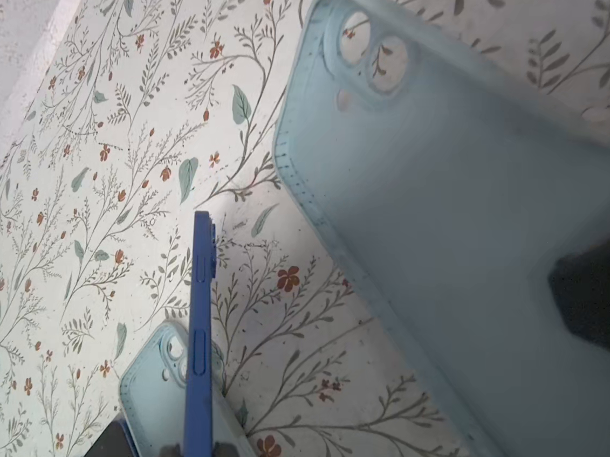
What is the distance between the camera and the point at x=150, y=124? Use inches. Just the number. 12
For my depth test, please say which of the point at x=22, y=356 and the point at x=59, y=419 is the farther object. point at x=22, y=356
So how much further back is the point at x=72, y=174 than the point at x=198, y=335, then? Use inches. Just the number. 9
